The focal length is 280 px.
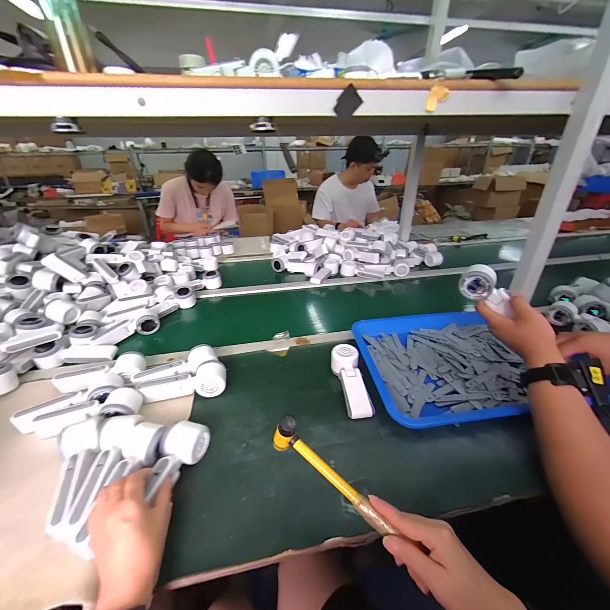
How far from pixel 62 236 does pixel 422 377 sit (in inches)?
53.35

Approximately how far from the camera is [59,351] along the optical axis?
667 mm

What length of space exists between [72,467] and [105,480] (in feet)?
0.192

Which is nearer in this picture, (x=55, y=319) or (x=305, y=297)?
(x=55, y=319)

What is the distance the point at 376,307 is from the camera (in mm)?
1179

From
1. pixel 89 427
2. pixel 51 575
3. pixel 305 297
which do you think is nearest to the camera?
pixel 51 575

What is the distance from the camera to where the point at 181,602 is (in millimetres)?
573

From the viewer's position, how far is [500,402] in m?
0.523

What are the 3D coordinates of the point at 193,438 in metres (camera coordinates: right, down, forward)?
(-0.178, 0.214, 0.446)

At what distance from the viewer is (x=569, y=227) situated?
1.751 metres

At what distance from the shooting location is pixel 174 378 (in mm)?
558

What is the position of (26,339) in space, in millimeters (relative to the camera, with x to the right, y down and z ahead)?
(-655, 82, 655)

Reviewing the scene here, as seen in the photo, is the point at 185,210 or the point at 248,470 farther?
the point at 185,210

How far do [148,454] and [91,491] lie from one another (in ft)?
0.244

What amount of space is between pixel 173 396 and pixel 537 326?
2.214 ft

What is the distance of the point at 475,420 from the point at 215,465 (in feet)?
1.479

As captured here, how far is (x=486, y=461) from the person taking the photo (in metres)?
0.450

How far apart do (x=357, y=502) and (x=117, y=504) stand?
0.936 feet

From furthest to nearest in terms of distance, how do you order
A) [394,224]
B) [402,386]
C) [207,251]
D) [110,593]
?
[394,224], [207,251], [402,386], [110,593]

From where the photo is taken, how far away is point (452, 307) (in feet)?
5.194

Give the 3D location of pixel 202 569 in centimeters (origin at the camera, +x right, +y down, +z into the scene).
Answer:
(-12.8, 32.9, 34.6)

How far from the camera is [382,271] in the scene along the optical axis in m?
1.086

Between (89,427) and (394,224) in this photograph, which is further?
(394,224)
